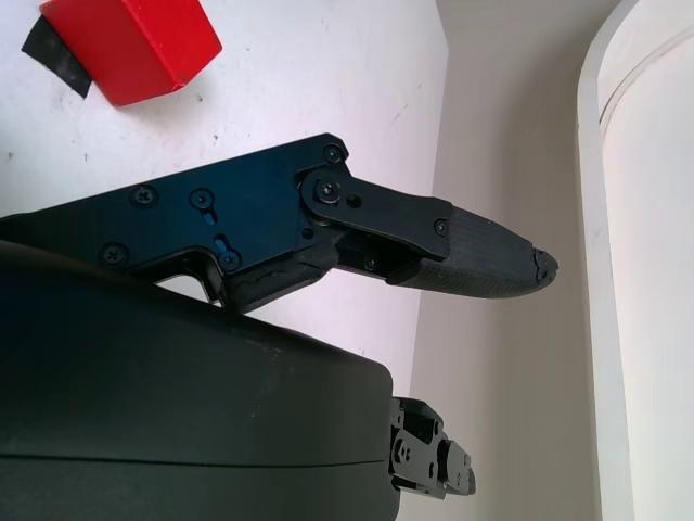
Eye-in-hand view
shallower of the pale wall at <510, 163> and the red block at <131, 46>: the red block
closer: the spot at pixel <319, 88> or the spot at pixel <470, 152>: the spot at pixel <319, 88>
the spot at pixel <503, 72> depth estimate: 107.1 cm
